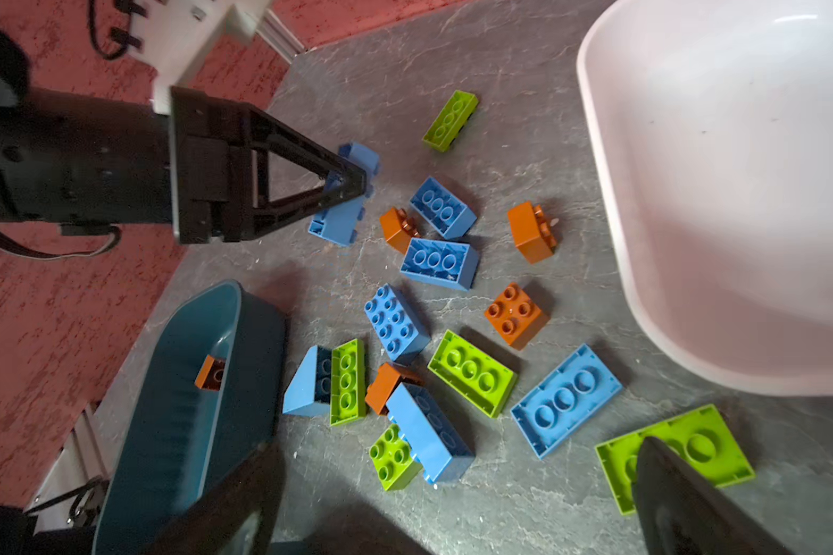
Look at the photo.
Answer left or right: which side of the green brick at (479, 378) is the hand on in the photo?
left
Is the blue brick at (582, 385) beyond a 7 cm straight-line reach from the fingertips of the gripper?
yes
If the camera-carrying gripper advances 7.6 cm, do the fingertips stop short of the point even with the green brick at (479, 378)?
yes
